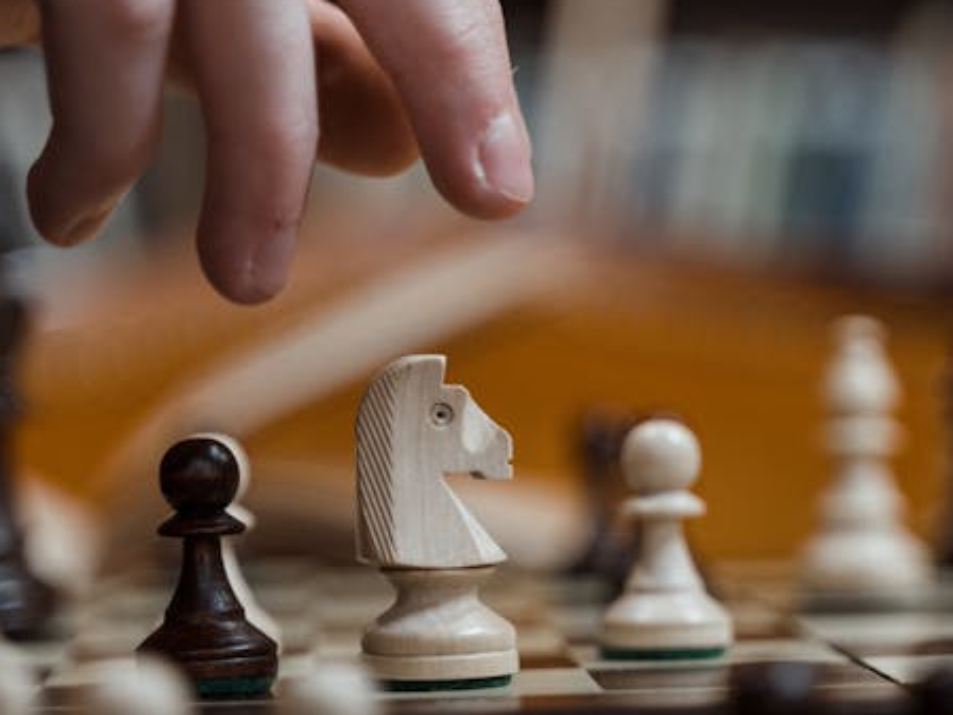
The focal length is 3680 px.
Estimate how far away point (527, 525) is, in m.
0.914
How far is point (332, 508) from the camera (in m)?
0.894
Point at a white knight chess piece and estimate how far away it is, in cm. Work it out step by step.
Pixel: (429, 529)
Endpoints: (412, 355), (442, 686)
Size in pixels = √((442 - 412)² + (686 - 355)²) = 332 px
True size ≈ 5.2 cm
Distance from the camera = focal length · true size / size in pixels = 3680 · 5.2 / 332 = 57.6 cm
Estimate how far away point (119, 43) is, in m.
0.519
